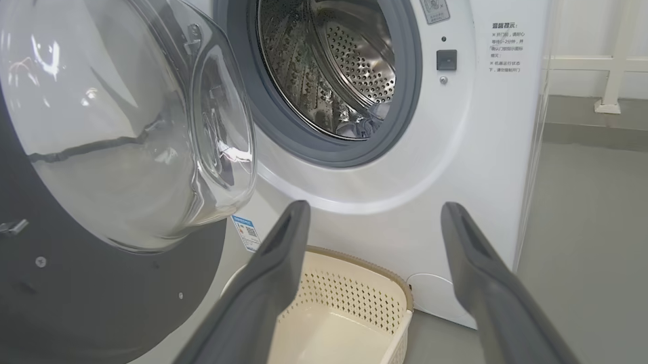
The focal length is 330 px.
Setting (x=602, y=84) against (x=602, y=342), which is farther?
(x=602, y=84)

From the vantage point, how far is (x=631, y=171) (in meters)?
0.762

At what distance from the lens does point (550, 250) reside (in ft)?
2.072

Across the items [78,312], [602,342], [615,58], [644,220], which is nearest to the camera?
[78,312]

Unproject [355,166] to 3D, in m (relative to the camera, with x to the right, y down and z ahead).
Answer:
(0.046, -0.025, 0.504)

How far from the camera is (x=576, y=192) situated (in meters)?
0.749

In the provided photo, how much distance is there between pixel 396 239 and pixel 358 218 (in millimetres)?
69

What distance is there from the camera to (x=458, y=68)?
33.2cm

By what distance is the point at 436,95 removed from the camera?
0.364 metres

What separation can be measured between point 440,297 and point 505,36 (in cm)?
40.2

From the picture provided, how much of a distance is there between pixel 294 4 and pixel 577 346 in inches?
31.58

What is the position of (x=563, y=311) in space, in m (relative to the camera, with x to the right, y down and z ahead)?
(0.400, 0.220, 0.524)

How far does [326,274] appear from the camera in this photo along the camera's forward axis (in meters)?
0.614

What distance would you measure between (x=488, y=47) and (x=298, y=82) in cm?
43.0

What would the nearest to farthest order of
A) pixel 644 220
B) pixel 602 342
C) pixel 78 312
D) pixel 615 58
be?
pixel 78 312 < pixel 602 342 < pixel 644 220 < pixel 615 58

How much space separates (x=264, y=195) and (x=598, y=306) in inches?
24.26

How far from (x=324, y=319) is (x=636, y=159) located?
91.5 cm

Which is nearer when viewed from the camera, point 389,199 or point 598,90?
point 389,199

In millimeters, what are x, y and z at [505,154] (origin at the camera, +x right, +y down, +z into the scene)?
(195, -29, 338)

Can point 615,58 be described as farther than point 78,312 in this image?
Yes

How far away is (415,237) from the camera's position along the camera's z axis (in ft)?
1.580

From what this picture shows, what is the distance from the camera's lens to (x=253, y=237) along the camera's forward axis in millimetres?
759

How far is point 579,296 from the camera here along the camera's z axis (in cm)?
53.9
